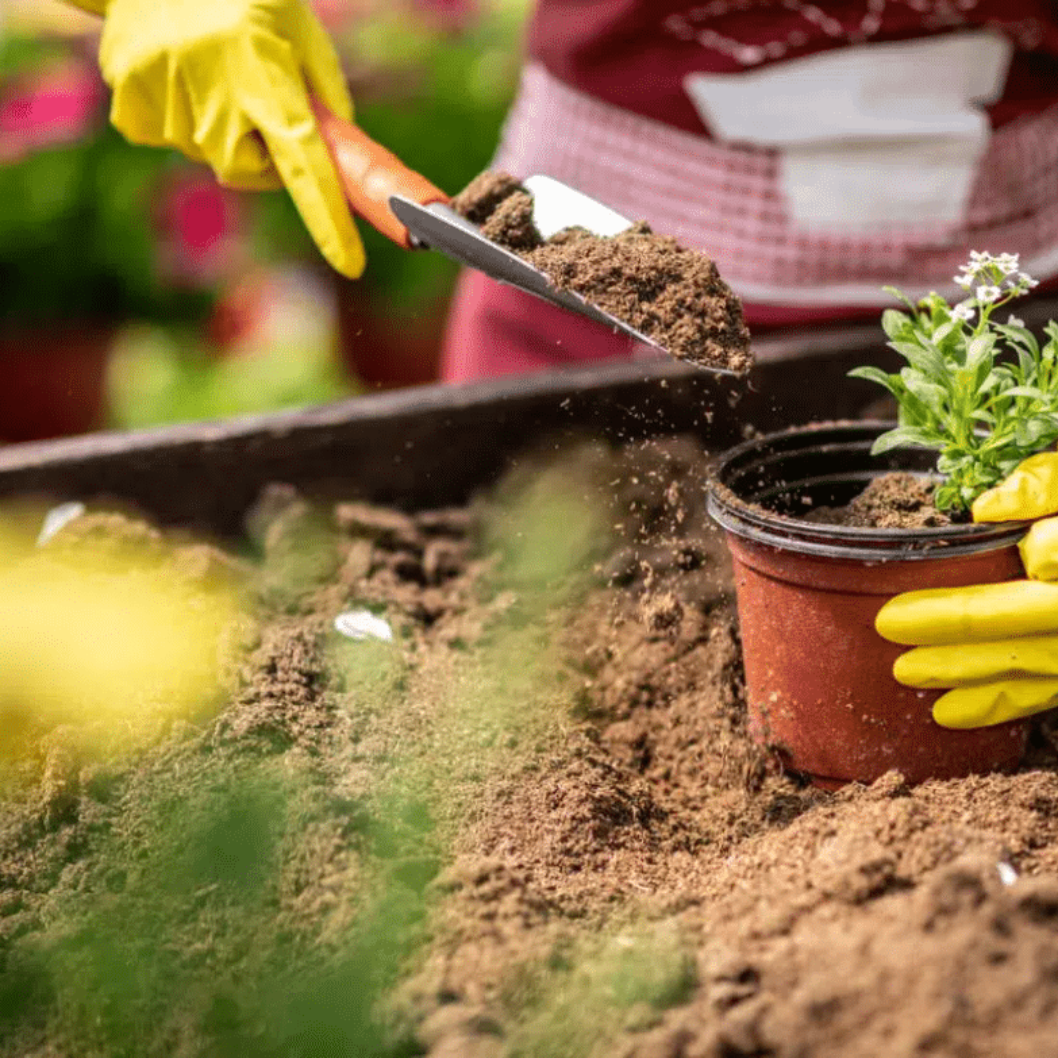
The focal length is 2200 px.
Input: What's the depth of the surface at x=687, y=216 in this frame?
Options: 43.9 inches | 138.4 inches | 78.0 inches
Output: 43.9 inches
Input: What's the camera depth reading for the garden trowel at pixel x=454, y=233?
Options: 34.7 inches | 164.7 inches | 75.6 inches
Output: 34.7 inches
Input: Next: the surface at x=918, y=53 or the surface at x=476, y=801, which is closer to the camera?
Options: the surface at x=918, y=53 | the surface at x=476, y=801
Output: the surface at x=476, y=801
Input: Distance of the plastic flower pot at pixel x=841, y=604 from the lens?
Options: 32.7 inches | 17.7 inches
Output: 32.7 inches
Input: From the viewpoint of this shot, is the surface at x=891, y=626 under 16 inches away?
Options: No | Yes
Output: No
